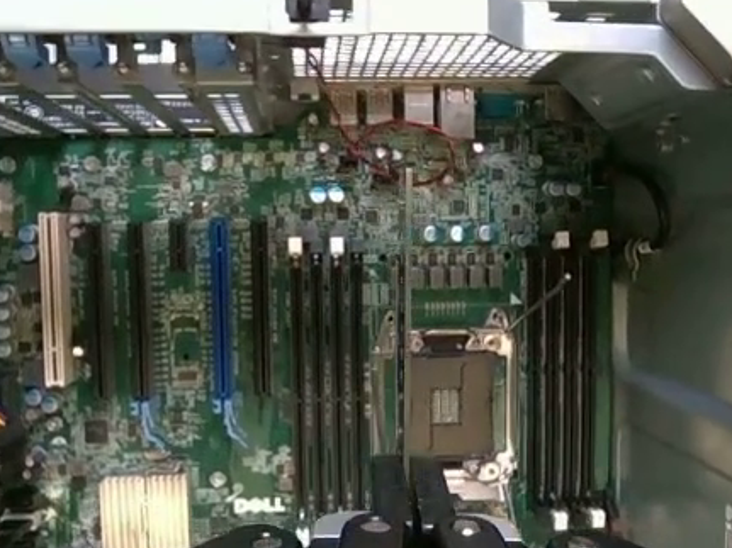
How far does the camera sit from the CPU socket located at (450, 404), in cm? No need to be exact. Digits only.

36

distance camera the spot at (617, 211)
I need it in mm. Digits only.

352

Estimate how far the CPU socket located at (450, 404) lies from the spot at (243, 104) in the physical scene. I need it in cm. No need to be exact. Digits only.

19

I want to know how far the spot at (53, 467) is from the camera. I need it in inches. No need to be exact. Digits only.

13

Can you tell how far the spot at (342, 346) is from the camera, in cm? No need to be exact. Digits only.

35

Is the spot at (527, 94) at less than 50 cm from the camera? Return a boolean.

true

